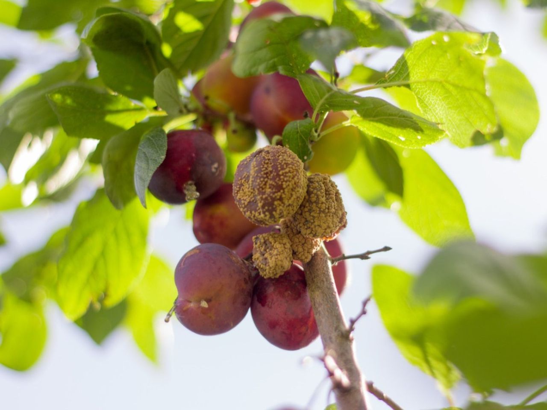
### Does a 2 centimeters opening suffice to grasp the diseased plum at (212, 289) across its width? Write 1 for yes and 0 for no.
0

### Tell me how long the small twig at (359, 255) is, end to end. (Unit: centimeters) Number only.
2.8

### From the image, estimate how long the green leaf at (371, 114) really is. (Unit: centimeters) Number only.
7.1

### Where along the depth axis is the green leaf at (371, 114), counting from the camera, in centimeters? Number only.
41.0

### What's the distance from my viewpoint to the small twig at (359, 255), in centimeters? Number only.
39.9

